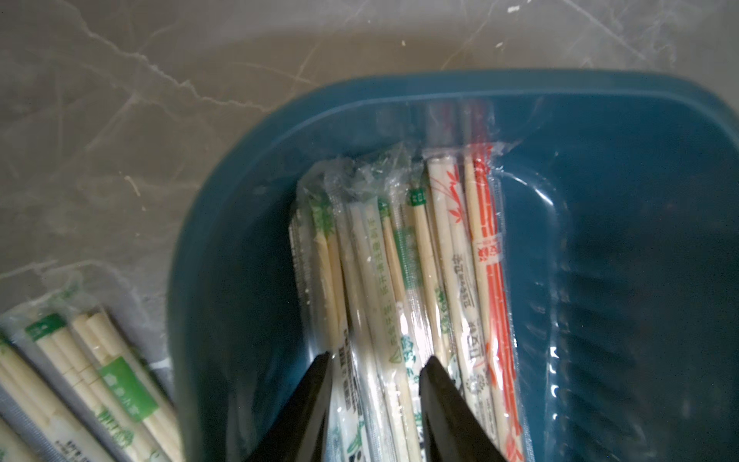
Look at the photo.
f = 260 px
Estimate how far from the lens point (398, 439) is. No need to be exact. About 105 mm.
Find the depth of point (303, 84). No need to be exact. About 113 mm.
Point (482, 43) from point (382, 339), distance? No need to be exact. About 133 mm.
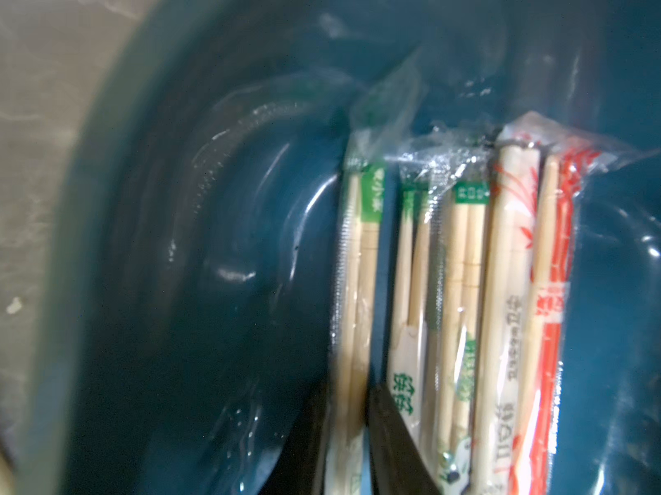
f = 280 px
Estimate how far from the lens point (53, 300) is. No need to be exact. About 93 mm.
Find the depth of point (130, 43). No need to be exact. About 85 mm.
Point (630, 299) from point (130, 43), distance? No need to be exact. About 183 mm.
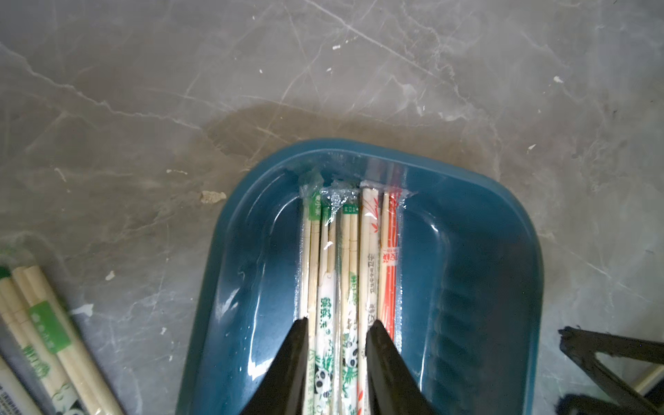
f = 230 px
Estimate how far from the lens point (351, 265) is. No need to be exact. About 150 mm.
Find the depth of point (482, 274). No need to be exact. About 149 mm.
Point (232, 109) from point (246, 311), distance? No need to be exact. About 120 mm.
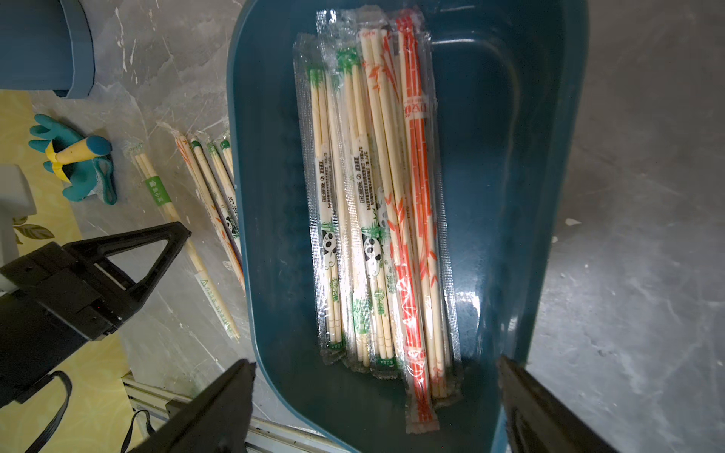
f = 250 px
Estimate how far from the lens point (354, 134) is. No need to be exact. About 155 mm.
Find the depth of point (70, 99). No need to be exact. About 384 mm.
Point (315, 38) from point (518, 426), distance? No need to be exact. About 193 mm.
